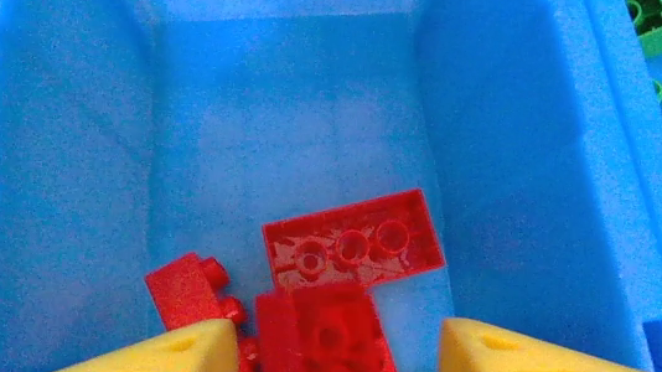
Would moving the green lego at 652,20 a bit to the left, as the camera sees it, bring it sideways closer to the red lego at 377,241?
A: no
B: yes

B

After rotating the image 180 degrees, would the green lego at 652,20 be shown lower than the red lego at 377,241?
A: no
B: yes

B

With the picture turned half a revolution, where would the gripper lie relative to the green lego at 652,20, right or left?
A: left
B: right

B

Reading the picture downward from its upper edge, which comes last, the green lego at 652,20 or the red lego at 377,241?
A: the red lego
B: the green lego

A

